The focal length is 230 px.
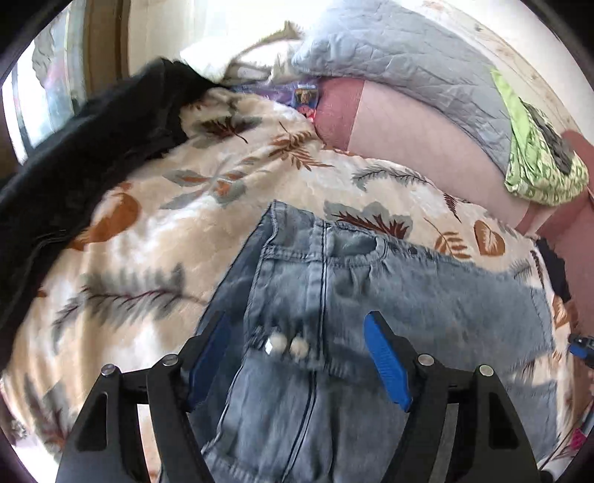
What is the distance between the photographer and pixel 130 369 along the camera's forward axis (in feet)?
0.464

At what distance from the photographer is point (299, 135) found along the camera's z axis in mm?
419

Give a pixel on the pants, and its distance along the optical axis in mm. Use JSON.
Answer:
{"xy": [371, 297], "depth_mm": 202}

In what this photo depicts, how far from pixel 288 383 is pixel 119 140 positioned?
1.252 feet

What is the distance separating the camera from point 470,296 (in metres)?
0.260

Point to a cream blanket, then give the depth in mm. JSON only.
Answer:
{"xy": [156, 238], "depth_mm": 211}

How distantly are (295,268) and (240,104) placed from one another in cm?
42.6

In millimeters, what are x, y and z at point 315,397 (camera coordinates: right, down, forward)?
(15, 107, 147)

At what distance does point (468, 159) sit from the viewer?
41.3 cm

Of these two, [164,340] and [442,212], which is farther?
[442,212]

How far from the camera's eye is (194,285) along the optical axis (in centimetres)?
19.9

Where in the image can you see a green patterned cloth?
(538, 167)

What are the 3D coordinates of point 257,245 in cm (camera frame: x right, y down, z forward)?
(-4.0, -1.1, 24.1)

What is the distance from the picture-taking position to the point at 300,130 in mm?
442

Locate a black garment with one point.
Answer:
(85, 156)

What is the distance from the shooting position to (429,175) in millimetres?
470

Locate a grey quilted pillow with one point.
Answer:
[401, 56]

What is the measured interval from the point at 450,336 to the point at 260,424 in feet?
0.701

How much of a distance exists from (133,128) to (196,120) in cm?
17.3

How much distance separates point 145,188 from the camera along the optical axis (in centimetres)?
25.0

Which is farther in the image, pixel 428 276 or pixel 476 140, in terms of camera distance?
pixel 476 140

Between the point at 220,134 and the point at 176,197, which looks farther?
the point at 220,134
